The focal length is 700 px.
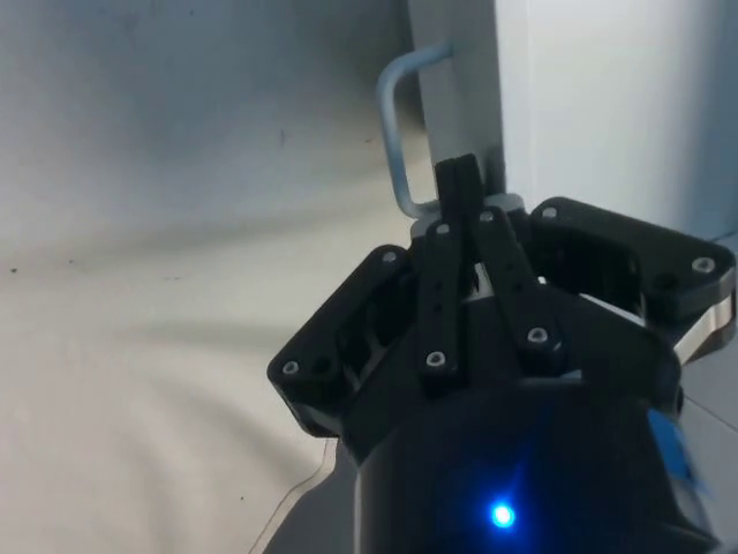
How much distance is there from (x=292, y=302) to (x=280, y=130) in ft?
0.50

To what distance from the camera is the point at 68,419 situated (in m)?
0.52

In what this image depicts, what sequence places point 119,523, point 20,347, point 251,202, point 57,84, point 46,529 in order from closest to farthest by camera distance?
1. point 57,84
2. point 20,347
3. point 251,202
4. point 46,529
5. point 119,523

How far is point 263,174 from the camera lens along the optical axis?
20.15 inches

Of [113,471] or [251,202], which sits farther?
[113,471]

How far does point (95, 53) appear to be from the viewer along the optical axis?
405 mm

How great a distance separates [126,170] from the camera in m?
0.45

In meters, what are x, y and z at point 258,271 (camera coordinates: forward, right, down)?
(0.553, -0.089, -0.014)

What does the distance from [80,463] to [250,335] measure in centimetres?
16.0

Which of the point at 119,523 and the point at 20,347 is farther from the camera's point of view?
the point at 119,523

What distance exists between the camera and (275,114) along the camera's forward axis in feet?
1.62

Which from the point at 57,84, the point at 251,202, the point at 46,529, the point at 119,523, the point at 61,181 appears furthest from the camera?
the point at 119,523

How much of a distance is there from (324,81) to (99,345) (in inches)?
9.73

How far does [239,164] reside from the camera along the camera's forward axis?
1.627ft

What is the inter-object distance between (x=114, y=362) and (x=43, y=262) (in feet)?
0.33

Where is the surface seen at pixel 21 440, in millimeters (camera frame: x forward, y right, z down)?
(501, -248, 107)

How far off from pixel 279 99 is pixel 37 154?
0.528ft

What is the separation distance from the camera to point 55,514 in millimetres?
552

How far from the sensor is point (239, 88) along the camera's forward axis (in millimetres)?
468

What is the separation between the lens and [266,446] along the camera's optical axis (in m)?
0.66

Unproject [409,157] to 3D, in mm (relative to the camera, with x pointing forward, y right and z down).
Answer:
(589, 32, -111)

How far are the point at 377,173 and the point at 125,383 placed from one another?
0.26 meters

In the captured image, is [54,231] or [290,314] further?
[290,314]
